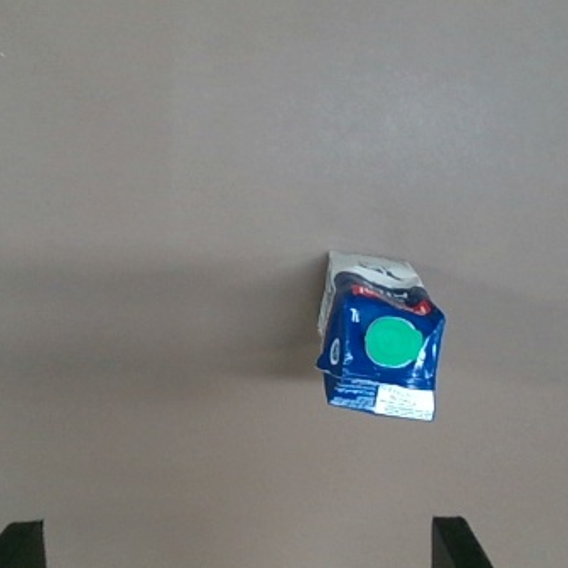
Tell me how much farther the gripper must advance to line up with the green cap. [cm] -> 26
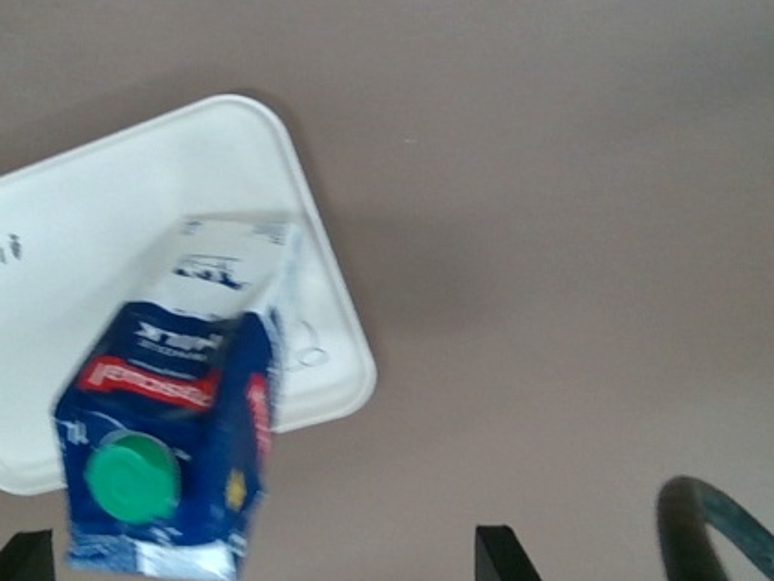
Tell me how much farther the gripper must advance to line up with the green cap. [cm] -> 8
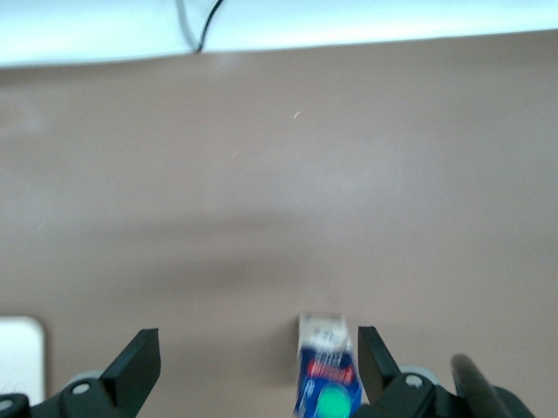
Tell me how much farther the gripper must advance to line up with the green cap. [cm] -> 20
